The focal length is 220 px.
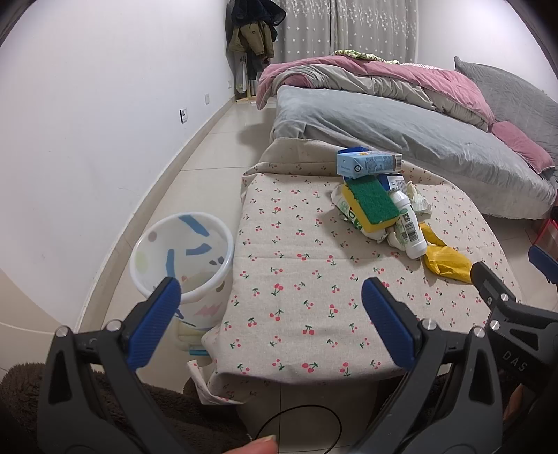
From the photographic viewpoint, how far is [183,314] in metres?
0.318

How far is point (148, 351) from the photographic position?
64mm

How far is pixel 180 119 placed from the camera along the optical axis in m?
1.111

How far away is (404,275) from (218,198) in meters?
0.805

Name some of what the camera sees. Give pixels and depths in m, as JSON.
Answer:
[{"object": "bench", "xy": [314, 314], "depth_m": 0.239}, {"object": "white bin", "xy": [181, 255], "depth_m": 0.438}]

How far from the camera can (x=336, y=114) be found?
0.422m

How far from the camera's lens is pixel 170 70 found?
34.87 inches

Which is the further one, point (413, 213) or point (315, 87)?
point (315, 87)

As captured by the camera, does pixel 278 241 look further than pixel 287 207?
No

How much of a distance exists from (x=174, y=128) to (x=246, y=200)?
0.942 metres

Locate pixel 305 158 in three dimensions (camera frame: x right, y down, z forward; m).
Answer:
(0.071, -0.124, 0.422)

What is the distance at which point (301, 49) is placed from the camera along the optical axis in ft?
6.815

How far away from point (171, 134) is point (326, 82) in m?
0.876

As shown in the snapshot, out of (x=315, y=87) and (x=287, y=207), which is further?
(x=315, y=87)

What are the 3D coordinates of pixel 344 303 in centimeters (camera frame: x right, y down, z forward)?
(9.4, 10.7, 24.7)

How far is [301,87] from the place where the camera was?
36.95 inches

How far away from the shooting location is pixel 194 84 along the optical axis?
1224 mm

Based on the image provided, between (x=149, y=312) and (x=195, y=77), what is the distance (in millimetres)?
1627
